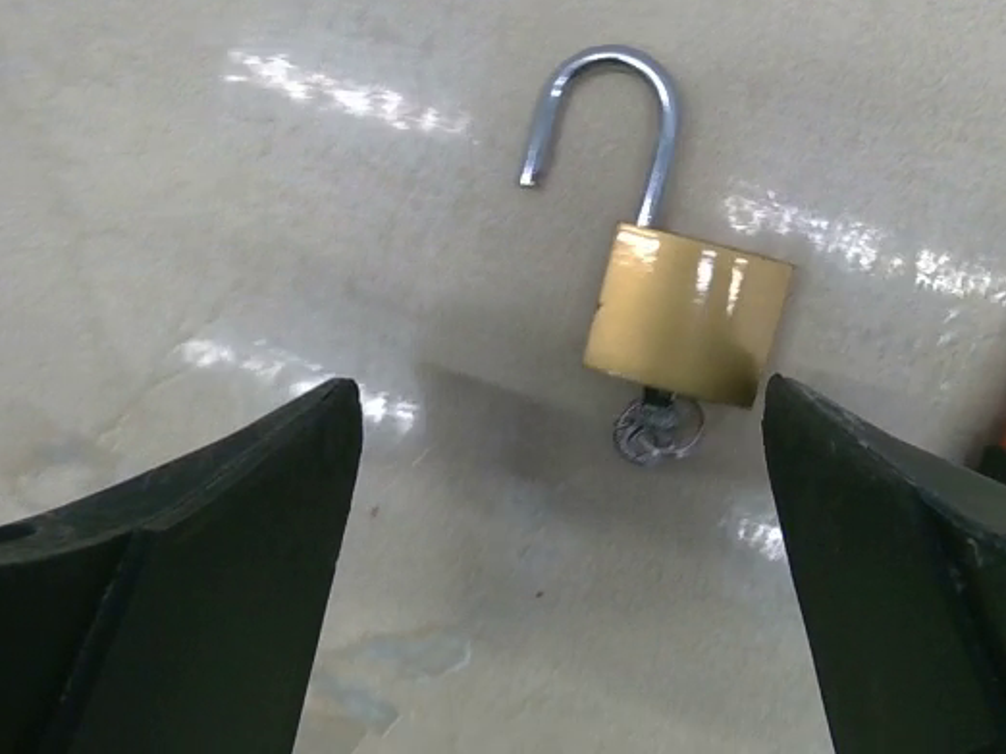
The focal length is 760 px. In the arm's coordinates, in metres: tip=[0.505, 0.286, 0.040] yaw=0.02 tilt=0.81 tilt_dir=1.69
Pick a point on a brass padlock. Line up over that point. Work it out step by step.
Brass padlock: at (687, 311)
Where the gripper would land: (569, 377)
Error right in the picture ≈ 0.024 m
Error up in the picture ≈ 0.016 m
Picture right, in the arm's axes = (cos(yaw), sin(yaw)) = (cos(0.02), sin(0.02)) = (1.000, 0.020)
Picture up, in the arm's axes = (-sin(yaw), cos(yaw)) = (-0.020, 1.000)
Move = error right * picture right + error up * picture up = 0.024 * (1.000, 0.020) + 0.016 * (-0.020, 1.000) = (0.024, 0.016) m
New position = tip + move = (0.505, 0.286) + (0.024, 0.016) = (0.529, 0.302) m
Distance to move = sqrt(0.024^2 + 0.016^2) = 0.029 m
Lined up before the move (within 0.02 m)? 0.029 >= 0.02, so no
